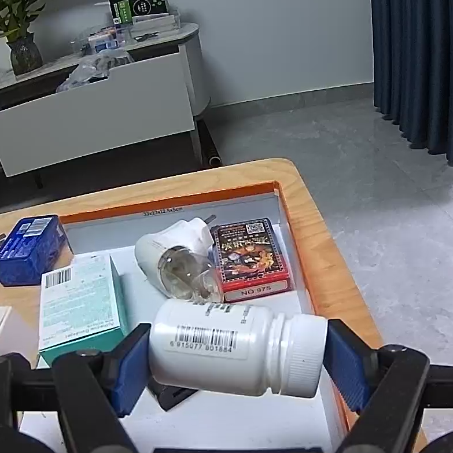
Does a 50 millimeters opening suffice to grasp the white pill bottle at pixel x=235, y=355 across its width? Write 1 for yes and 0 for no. 1
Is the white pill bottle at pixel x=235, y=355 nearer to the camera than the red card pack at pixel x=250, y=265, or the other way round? the white pill bottle
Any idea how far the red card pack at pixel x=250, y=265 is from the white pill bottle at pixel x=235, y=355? 239 millimeters
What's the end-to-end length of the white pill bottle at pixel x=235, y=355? 50 millimeters
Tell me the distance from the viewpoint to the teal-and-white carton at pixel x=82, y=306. 324 millimeters
